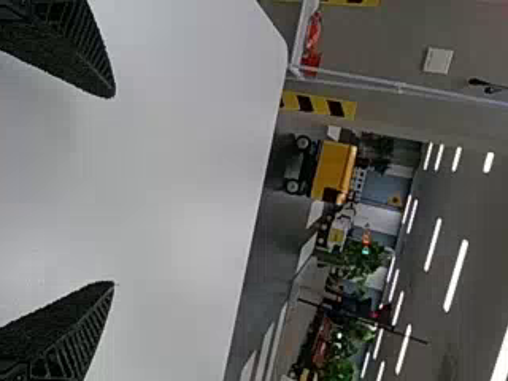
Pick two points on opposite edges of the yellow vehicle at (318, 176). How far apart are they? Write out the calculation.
Actual size ≈ 69.9 cm
Edges: (314, 197), (327, 140)
Size in pixels = √((327 − 314)² + (197 − 140)²) = 58 px
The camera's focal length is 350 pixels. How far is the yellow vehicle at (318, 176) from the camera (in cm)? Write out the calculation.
Depth = focal length × actual size ÷ size in pixels = 350 × 69.9 ÷ 58 = 421.8 cm
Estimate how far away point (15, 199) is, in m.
0.186
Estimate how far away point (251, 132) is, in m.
0.502
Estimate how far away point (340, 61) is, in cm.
202.4
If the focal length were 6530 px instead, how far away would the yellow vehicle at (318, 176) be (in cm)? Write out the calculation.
Depth = focal length × actual size ÷ size in pixels = 6530 × 69.9 ÷ 58 = 7869.8 cm
